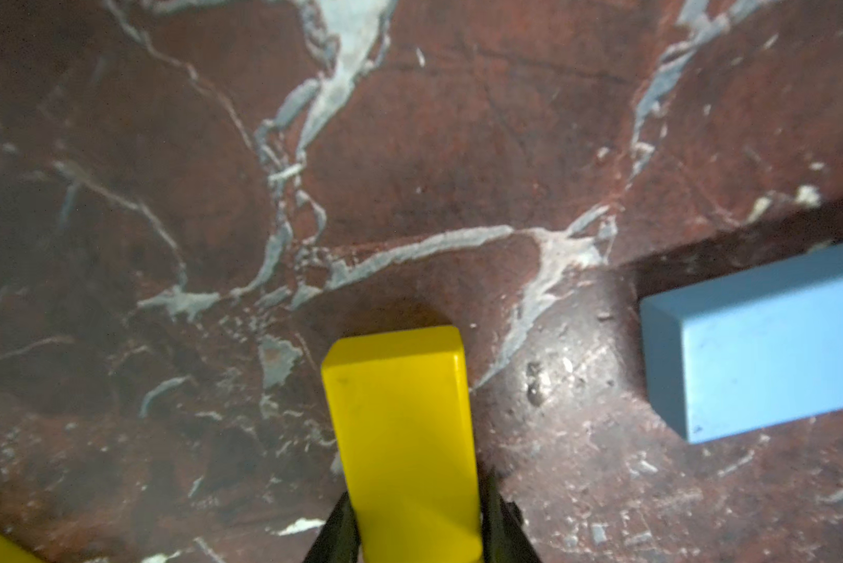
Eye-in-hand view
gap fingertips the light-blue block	9 cm.
